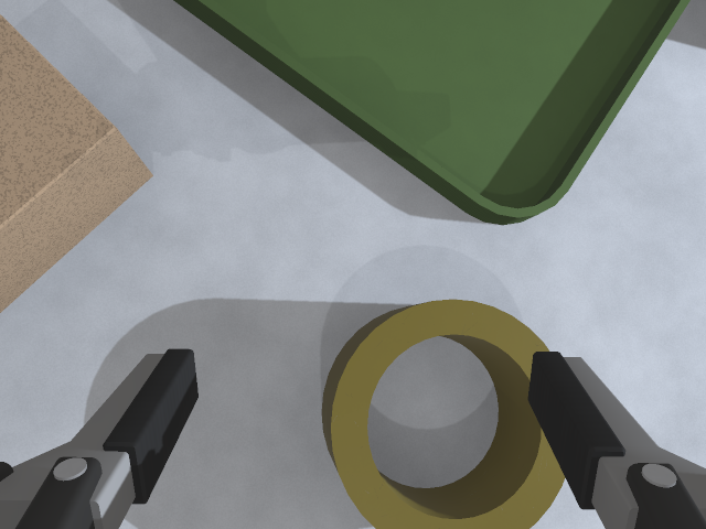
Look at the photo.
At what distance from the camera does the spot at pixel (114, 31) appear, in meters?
Approx. 0.288 meters.
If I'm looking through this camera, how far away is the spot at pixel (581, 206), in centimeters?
Approx. 31.1 centimeters.
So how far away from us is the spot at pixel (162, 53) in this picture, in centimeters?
Approx. 29.0 centimeters.
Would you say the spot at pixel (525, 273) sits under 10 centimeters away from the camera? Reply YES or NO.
NO.
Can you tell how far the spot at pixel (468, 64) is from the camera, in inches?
Approx. 12.2 inches.
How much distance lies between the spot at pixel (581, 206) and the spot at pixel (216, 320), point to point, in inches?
Approx. 8.0 inches.
